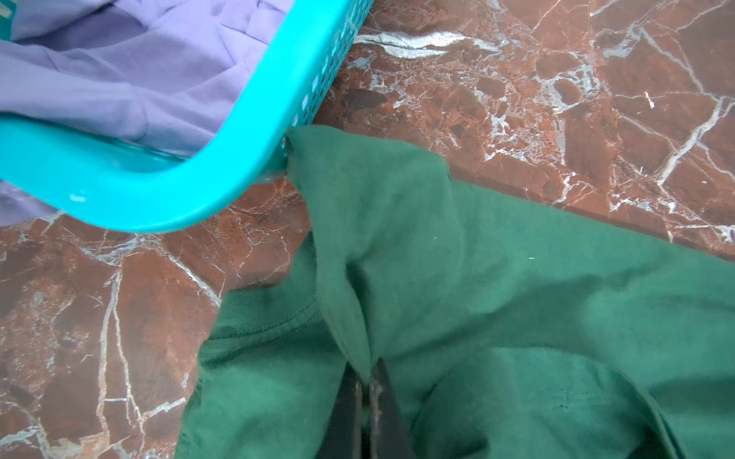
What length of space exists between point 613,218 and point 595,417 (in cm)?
11.5

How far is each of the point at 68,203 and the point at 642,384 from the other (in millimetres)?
257

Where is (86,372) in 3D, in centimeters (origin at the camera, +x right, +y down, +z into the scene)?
(-17.0, 8.2, 15.6)

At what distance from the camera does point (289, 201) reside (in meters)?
0.170

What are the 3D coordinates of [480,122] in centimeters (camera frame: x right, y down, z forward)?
(7.9, -6.9, 17.9)

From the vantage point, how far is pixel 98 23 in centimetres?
16.3

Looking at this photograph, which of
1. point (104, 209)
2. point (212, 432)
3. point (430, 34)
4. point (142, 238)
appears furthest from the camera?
point (430, 34)

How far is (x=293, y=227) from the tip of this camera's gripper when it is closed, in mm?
101

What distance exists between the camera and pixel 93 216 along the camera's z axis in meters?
0.062

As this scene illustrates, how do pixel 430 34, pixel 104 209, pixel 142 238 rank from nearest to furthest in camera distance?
pixel 104 209
pixel 142 238
pixel 430 34

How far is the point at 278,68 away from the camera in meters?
0.068

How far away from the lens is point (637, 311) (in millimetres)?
153

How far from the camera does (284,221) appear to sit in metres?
0.168

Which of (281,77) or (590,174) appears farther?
(590,174)

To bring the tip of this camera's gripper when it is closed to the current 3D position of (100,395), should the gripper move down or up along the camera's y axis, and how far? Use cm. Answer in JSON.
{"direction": "down", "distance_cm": 4.3}

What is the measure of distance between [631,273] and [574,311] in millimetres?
46

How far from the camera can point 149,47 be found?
159mm

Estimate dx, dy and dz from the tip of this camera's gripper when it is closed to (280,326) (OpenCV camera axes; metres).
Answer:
(-0.046, 0.000, 0.048)

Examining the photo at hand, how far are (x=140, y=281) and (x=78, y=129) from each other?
116 millimetres

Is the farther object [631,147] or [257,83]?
[631,147]

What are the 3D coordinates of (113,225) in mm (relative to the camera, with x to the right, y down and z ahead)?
(-61, -1, 62)

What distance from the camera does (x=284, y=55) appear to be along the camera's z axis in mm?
69

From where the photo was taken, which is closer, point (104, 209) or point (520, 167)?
point (104, 209)

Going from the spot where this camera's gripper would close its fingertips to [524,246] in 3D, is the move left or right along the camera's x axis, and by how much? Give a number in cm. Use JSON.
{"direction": "right", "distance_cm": 9.8}

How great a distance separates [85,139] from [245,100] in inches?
2.10

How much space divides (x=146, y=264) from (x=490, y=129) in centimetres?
24.3

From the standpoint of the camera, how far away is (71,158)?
0.210 ft
